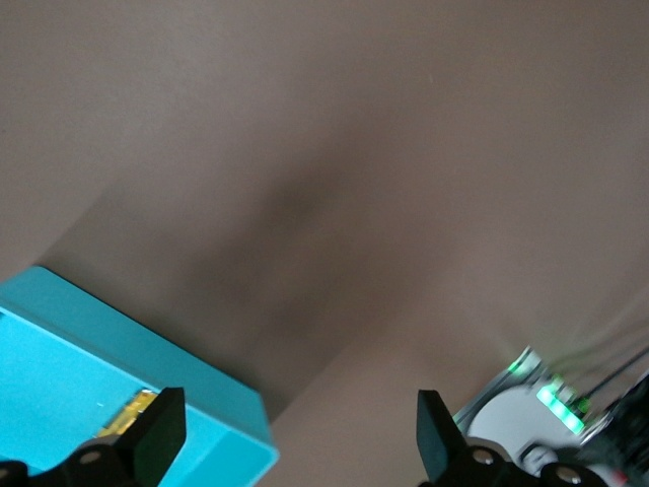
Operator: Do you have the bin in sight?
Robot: Yes.
